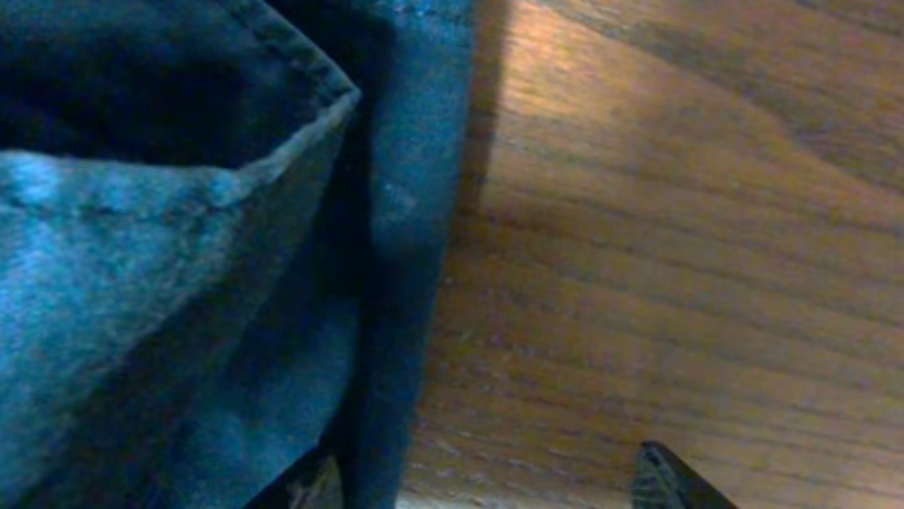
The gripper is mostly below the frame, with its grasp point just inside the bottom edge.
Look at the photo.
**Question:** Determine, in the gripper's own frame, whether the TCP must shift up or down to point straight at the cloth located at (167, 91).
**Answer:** Up.

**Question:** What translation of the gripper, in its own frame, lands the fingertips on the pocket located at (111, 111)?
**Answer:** 5.0 cm to the left, then 5.5 cm up, then 1.3 cm forward.

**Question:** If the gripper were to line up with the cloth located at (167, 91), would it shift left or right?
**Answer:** Left.

